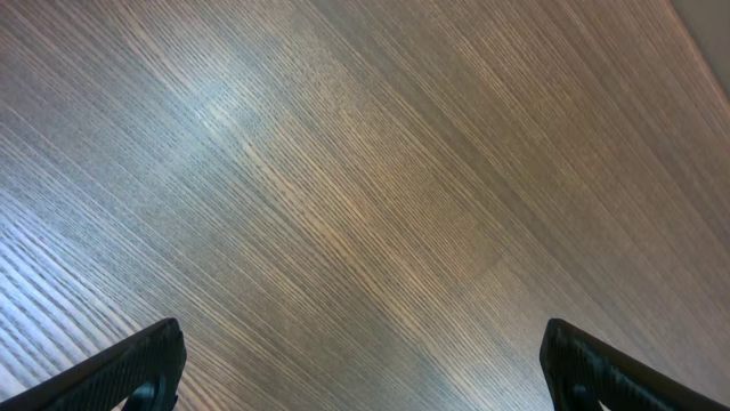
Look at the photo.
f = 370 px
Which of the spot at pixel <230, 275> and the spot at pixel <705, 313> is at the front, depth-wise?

The spot at pixel <230, 275>

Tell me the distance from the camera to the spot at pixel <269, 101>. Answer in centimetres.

25.3 centimetres

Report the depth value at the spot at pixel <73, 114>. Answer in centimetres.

22.5 centimetres

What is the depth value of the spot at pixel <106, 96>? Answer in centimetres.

22.9 centimetres

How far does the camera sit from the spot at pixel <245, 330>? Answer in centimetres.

25.4 centimetres

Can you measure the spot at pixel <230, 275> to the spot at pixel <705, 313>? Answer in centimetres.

44.1 centimetres

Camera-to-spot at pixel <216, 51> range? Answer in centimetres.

24.4 centimetres

